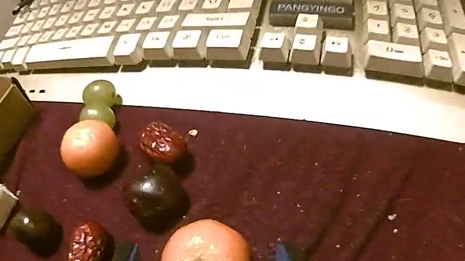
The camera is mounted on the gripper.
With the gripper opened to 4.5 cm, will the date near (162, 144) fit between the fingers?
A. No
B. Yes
B
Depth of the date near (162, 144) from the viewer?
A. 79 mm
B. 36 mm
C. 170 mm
C
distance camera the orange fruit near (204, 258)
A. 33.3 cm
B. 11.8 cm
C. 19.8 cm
B
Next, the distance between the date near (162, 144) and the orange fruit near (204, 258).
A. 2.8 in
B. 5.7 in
A
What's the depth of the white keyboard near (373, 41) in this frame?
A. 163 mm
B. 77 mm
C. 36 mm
A
